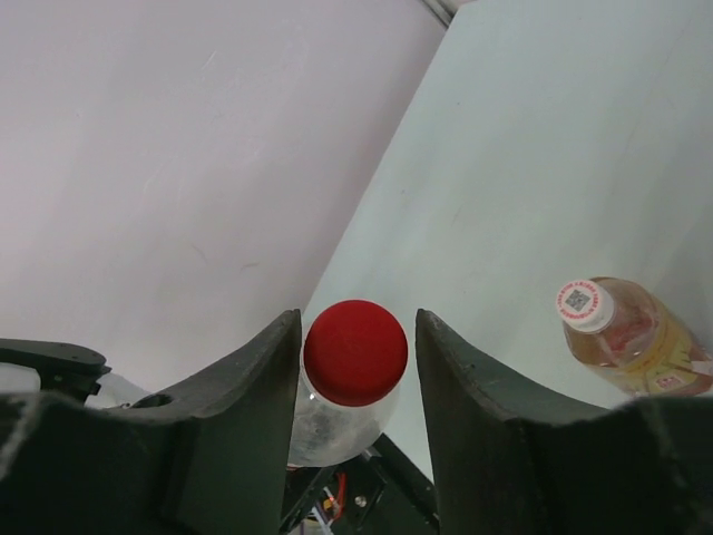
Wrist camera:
[request] Relative to the white cap at (585, 305), which way is the red cap at (354, 344) in the photo: right or left?
[reply] left
[request] if the fingers only open to 2 cm, is the white cap at (585, 305) narrow enough for them? True or false?
[reply] false
[request] To get to the white cap at (585, 305), which way along the depth axis does the red cap at (354, 344) move, closer to the camera or farther from it?
[reply] farther
